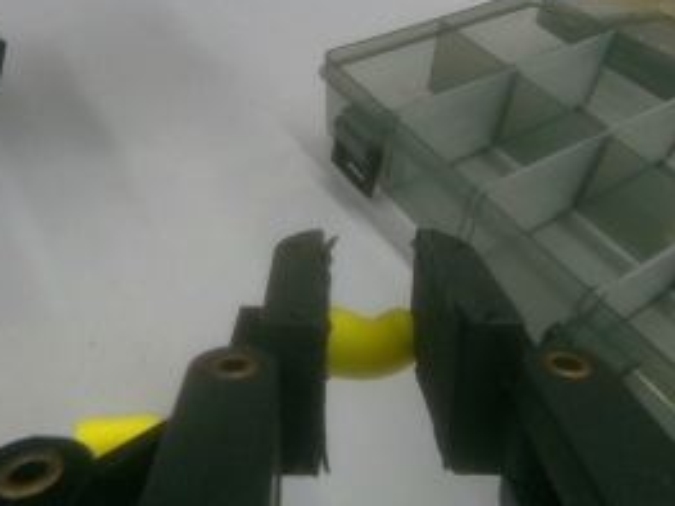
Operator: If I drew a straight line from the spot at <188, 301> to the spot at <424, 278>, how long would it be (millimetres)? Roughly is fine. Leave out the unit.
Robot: 133
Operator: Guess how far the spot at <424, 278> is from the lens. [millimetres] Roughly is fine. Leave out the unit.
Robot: 91
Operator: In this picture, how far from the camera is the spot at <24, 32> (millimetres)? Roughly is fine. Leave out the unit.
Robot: 317
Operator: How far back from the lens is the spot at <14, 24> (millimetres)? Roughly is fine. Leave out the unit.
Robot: 322
